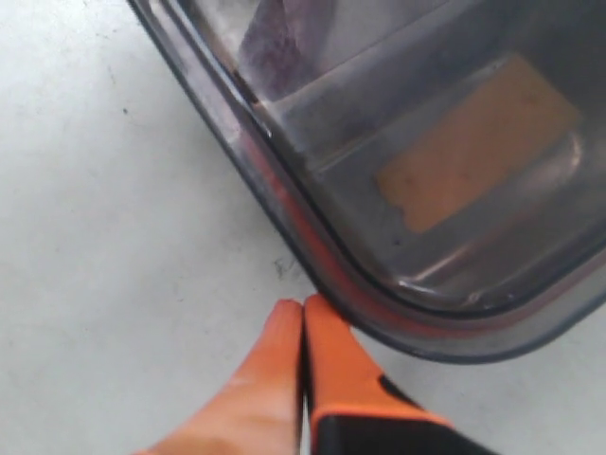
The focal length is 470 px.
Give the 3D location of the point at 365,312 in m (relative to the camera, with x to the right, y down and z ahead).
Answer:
(0.015, 0.025, 0.110)

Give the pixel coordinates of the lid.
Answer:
(531, 313)

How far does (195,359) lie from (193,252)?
4.2 cm

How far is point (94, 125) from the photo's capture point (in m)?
0.201

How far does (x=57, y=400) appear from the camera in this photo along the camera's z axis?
179 mm

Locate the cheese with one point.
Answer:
(477,155)

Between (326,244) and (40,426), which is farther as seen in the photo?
(40,426)

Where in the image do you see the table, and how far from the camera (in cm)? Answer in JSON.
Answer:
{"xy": [114, 237], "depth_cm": 19.1}

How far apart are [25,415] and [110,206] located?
0.277ft

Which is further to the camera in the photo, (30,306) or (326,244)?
(30,306)

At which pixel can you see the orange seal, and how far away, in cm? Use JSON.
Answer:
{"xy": [312, 249], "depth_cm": 11.5}

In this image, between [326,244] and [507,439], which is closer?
[326,244]

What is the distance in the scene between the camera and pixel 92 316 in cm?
18.5

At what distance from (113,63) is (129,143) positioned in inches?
1.50

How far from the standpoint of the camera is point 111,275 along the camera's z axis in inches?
7.41

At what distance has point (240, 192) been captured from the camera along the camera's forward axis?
0.642ft

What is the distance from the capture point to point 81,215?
193mm

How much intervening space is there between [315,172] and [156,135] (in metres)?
0.074

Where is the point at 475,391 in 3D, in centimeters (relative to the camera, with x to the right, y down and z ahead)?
(6.8, 7.2, 18.4)

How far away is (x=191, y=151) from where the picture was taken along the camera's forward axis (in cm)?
19.9

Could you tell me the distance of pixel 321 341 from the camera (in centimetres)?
9.3

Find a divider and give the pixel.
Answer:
(378, 124)
